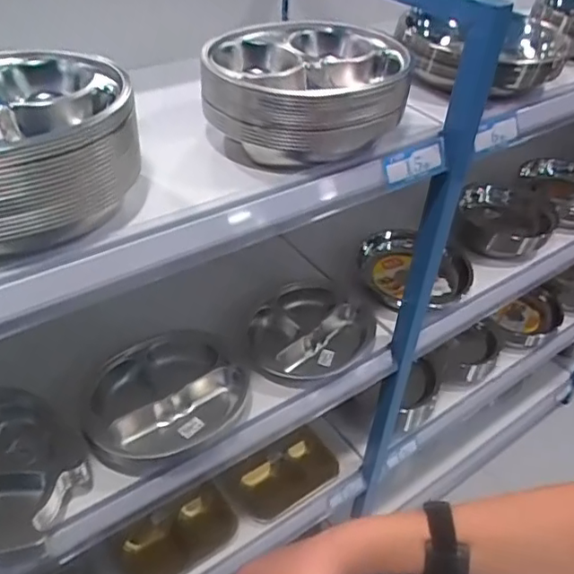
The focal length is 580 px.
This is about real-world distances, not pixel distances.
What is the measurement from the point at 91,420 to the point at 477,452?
128.2 centimetres

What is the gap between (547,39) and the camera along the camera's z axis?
0.818 m

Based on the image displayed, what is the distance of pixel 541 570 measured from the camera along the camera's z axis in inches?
18.36

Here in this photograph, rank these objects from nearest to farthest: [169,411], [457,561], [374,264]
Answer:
1. [457,561]
2. [169,411]
3. [374,264]

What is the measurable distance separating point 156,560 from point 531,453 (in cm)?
132.9

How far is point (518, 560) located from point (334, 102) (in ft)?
1.399

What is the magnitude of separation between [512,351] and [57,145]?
4.016 feet

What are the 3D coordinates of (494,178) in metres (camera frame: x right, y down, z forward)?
(0.451, -0.235, 1.270)

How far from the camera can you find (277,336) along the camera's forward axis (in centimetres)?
92.7

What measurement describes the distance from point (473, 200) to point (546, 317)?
1.652 ft

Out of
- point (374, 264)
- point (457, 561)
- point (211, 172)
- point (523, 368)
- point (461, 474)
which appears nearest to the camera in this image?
point (457, 561)

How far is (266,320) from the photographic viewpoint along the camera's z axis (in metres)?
0.940

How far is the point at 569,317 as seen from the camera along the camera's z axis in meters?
1.522

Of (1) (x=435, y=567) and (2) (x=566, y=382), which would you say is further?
(2) (x=566, y=382)

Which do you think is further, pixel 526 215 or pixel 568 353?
pixel 568 353

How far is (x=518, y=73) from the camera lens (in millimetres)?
731

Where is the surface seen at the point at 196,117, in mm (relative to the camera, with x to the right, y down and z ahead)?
(-103, -194, 669)

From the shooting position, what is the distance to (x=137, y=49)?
963 millimetres

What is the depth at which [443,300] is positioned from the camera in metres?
1.015

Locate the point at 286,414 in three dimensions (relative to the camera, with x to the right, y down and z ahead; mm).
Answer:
(-1, 185, 844)

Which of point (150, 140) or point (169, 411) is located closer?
point (150, 140)

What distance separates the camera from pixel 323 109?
554mm

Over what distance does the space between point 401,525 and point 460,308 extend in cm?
57.2
